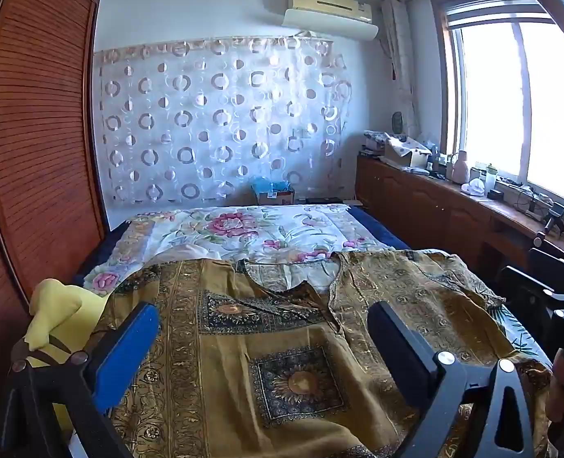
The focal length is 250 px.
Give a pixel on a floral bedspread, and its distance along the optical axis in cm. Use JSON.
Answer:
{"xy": [252, 230], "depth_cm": 123.2}

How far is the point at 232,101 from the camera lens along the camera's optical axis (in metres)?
1.822

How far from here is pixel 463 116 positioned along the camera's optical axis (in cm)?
144.6

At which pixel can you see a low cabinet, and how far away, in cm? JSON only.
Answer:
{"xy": [452, 214], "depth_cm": 126.4}

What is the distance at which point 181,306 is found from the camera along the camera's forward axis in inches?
12.32

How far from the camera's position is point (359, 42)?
5.966 feet

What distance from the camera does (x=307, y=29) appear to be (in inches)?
66.23

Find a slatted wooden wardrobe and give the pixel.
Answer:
(31, 124)

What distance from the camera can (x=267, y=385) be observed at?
0.714 feet

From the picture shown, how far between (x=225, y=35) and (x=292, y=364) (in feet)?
7.346

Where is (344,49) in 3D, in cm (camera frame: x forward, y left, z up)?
(182.5, -60.5, 163.3)

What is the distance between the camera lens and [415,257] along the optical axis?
473 millimetres

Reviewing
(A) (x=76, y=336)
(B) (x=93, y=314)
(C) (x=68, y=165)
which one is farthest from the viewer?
(C) (x=68, y=165)

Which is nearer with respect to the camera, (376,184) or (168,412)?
(168,412)

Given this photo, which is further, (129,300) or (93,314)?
(93,314)

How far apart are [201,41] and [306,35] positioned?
90.0cm

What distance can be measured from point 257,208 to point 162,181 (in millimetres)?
1004

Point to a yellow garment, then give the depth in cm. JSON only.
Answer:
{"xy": [60, 316], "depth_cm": 34.6}

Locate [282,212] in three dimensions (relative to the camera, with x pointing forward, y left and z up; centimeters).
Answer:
(147.0, -0.5, 9.7)

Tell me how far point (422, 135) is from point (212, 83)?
5.938 feet

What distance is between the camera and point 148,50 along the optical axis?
1.452 meters
